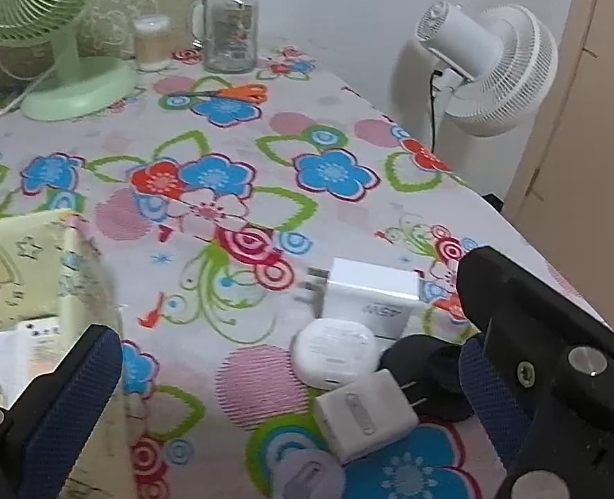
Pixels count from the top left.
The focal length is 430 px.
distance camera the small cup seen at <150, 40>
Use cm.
53.0cm.

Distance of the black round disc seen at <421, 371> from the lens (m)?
0.252m.

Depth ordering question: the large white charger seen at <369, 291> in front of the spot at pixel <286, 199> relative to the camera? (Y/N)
Y.

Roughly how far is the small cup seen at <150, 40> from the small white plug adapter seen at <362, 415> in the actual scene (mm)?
557mm.

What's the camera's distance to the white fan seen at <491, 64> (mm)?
699mm.

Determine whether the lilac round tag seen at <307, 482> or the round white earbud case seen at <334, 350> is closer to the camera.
The lilac round tag.

